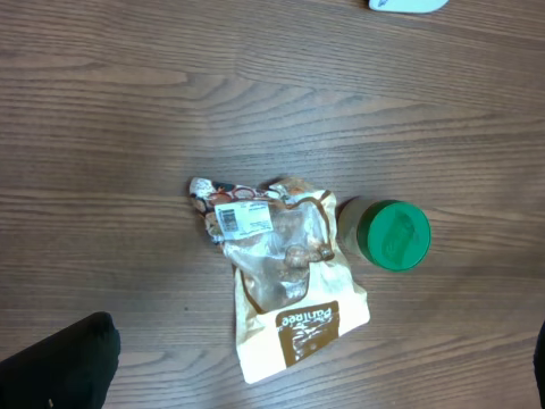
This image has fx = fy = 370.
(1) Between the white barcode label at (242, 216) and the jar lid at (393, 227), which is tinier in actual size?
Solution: The white barcode label.
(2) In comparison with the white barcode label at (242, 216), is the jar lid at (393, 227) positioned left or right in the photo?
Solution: Right.
